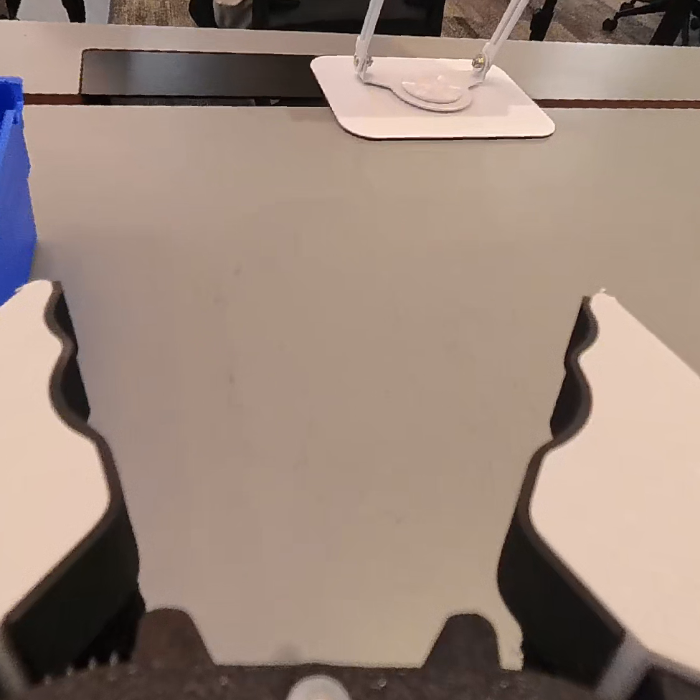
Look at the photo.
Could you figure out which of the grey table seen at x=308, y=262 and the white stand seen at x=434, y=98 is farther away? white stand
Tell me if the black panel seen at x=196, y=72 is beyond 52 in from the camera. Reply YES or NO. NO.
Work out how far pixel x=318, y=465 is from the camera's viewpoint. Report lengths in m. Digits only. 0.296
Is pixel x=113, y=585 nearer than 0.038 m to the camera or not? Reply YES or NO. NO.
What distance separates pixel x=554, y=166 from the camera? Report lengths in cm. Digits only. 53.0
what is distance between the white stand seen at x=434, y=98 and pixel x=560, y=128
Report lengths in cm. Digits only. 13.3
